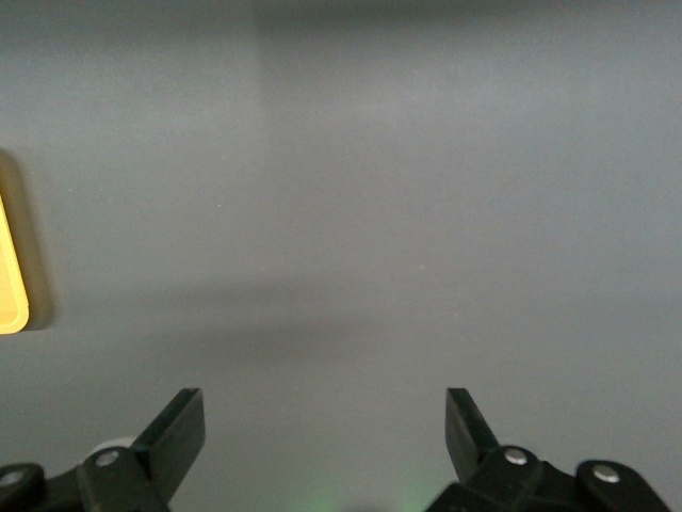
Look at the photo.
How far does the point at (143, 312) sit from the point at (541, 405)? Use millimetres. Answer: They're about 614 mm apart.
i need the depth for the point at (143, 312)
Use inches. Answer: 23.8 in.
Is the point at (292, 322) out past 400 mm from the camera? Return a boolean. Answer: true
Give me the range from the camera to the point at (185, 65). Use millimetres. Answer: 527 mm or so.
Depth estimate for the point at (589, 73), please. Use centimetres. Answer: About 51.8 cm from the camera.
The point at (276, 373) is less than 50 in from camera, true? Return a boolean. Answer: true
